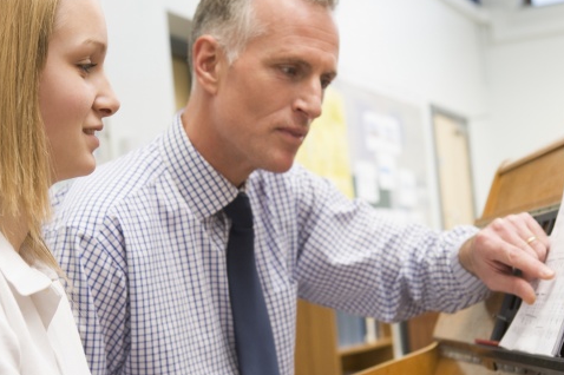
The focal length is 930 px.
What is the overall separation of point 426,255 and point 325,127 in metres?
2.59

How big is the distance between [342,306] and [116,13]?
1521 mm

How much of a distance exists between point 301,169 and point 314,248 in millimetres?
208

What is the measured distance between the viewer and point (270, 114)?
192cm

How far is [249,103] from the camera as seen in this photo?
193 centimetres

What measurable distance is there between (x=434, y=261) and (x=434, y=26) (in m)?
5.20

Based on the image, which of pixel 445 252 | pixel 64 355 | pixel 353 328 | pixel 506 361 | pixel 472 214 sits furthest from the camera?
pixel 472 214

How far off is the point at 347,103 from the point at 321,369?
5.61ft

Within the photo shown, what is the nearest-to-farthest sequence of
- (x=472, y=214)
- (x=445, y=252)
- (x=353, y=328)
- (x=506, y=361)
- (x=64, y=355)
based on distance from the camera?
(x=64, y=355) < (x=506, y=361) < (x=445, y=252) < (x=353, y=328) < (x=472, y=214)

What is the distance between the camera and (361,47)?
5416 millimetres

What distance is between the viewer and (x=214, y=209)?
74.3 inches

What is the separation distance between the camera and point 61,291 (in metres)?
1.11

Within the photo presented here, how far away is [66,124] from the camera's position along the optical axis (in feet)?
3.71

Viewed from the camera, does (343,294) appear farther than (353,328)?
No

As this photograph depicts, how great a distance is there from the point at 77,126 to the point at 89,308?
60cm

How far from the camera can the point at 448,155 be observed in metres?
6.86

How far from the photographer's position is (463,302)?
6.24ft

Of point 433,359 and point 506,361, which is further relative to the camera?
point 433,359

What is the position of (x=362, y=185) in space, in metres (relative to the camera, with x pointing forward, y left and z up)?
(5.03, -0.44, 0.01)

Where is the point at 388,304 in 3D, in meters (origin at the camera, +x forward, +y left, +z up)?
(2.08, -0.24, -0.26)

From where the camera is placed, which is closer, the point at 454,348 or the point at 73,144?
the point at 73,144

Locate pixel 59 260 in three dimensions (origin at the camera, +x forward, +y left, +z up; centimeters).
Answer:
(167, 40, -13)

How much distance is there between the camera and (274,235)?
2.05 m
